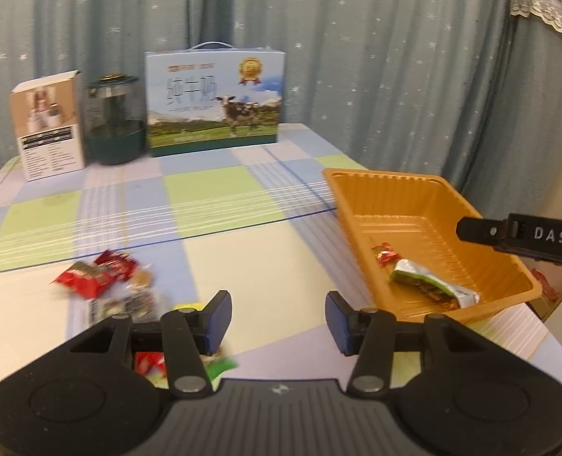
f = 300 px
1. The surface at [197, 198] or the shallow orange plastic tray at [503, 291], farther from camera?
the surface at [197, 198]
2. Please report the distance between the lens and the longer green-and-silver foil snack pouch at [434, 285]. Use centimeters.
That's 30.8 centimeters.
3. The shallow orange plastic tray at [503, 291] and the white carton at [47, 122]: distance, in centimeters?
They're about 75.4 centimeters apart.
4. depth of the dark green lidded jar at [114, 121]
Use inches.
That's 18.3 inches.
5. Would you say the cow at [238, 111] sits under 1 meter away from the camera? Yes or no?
Yes.
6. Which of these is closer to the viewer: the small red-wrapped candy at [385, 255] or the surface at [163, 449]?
The surface at [163, 449] is closer to the camera.
